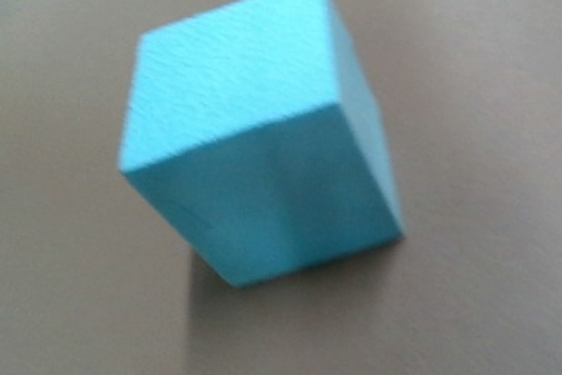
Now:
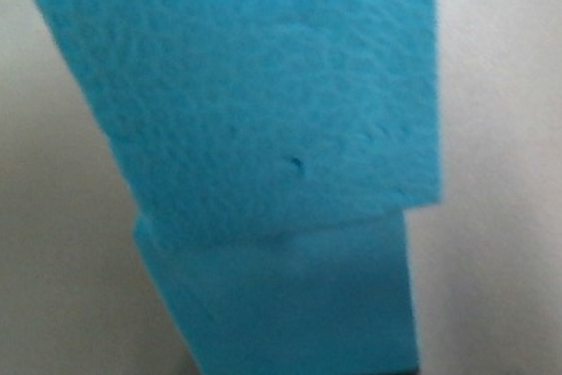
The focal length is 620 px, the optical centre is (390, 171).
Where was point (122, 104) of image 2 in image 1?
moved
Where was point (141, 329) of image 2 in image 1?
[166, 252]
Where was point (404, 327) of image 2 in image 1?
[376, 201]
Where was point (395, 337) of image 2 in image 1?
[371, 211]
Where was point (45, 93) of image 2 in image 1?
[39, 67]
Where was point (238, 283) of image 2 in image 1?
[221, 192]
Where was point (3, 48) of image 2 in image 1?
out of view
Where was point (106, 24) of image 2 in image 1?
moved
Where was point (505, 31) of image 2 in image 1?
out of view
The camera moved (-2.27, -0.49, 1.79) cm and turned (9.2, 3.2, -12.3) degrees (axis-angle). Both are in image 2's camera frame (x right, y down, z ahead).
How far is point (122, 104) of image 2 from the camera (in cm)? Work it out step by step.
Match in image 1: it moved, so can't triangulate
Estimated depth ≈ 10.6 cm
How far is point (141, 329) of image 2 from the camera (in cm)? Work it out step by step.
Match in image 1: (166, 252)
Lens distortion: small
With the camera's turn undone = (166, 252) rotated by (-9.2, -3.2, 12.3) degrees = (95, 302)
Disparity in x = 95 − 141 = -46 px
Pixels from centre = 95 − 390 = -295 px
Depth = (focal length × move right − pixels from centre × move ahead) / disparity = (620 × (-2.27) − (-295) × 1.79) / (-46) = (-1407.4 − (-528.05)) / (-46) = -879.35 / (-46) = 19.1 cm
